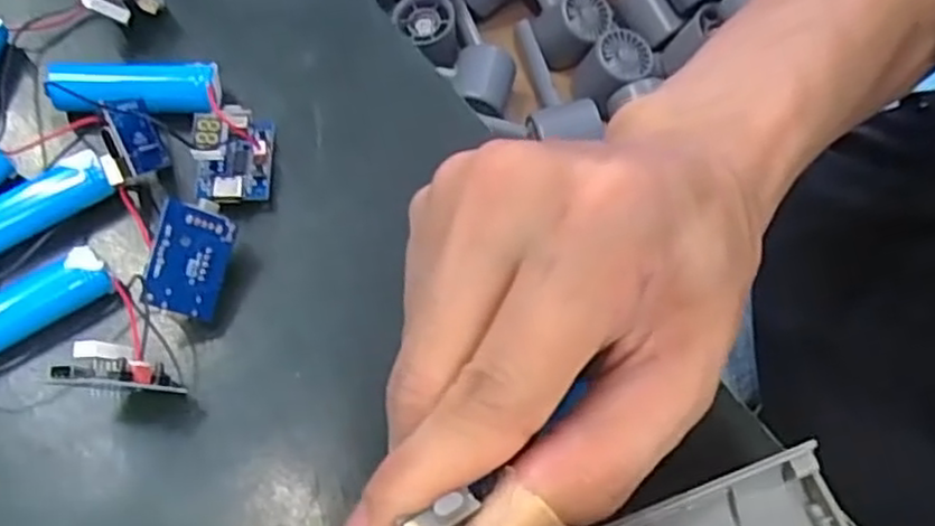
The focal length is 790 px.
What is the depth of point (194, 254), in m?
0.213
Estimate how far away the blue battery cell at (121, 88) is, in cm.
24.4
